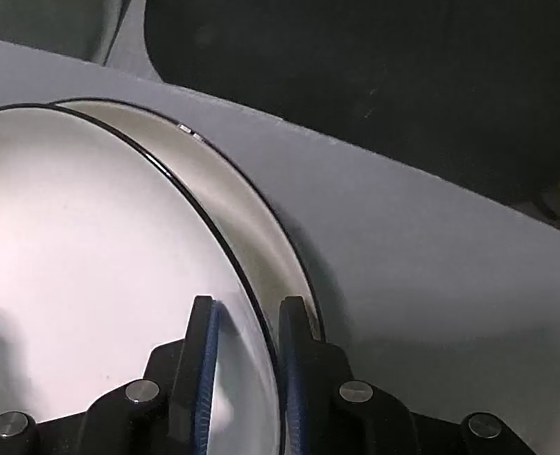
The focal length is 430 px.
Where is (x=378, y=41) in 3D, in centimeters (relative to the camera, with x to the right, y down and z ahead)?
(8.9, -16.1, 34.4)

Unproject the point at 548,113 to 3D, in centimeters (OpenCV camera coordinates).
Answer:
(24.3, -9.8, 31.9)

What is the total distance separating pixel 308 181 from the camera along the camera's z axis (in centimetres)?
14.6

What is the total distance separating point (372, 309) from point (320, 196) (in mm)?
43

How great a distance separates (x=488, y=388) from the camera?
0.140 meters

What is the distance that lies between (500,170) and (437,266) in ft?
0.831

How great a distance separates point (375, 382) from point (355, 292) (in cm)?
3.5

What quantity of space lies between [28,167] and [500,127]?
1.158ft

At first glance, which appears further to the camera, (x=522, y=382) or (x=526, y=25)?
(x=526, y=25)

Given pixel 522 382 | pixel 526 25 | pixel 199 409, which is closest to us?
pixel 199 409

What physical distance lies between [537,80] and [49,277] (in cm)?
39.2

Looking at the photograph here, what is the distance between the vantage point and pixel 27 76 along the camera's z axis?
167mm

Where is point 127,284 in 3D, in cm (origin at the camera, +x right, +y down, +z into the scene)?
(-4.5, 1.8, 12.1)

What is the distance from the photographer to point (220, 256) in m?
0.107

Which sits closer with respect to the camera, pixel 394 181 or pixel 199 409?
pixel 199 409

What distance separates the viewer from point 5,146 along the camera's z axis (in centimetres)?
11.2

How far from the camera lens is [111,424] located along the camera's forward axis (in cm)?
6.1

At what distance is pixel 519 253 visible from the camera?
0.135m

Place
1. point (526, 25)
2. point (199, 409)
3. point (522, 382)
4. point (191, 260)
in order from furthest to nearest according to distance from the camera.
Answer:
1. point (526, 25)
2. point (522, 382)
3. point (191, 260)
4. point (199, 409)

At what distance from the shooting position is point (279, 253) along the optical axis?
0.122m

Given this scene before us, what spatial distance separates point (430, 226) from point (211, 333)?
0.085m

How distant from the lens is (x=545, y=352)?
13.5 centimetres
